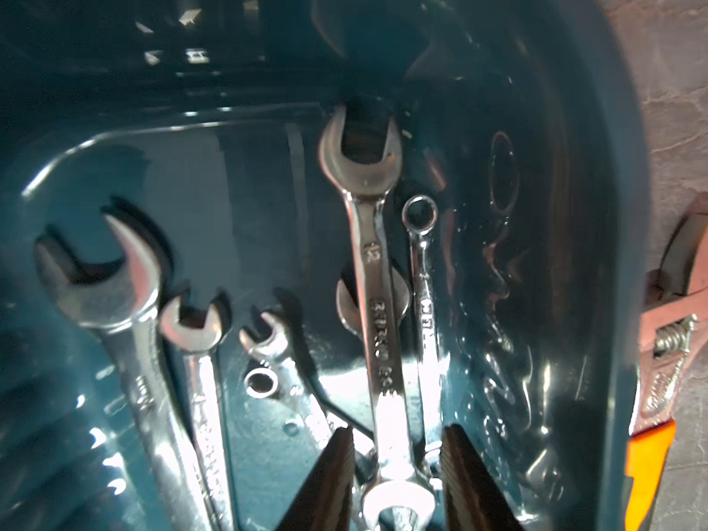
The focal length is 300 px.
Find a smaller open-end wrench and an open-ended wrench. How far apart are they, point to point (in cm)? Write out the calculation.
Smaller open-end wrench: pixel (420, 228), depth ~ 10.4 cm
Open-ended wrench: pixel (363, 183), depth ~ 9.3 cm
Gap across the image ~ 2.2 cm
Depth gap = 10.4 - 9.3 = 1.1 cm
Total distance = sqrt(gap across the image**2 + depth gap**2) = sqrt(2.2**2 + 1.1**2) = 2.5 cm
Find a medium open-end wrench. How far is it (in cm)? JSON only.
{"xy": [111, 306], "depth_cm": 9.7}
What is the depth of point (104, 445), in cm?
10.9
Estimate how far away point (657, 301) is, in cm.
12.3
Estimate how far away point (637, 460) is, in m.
0.133
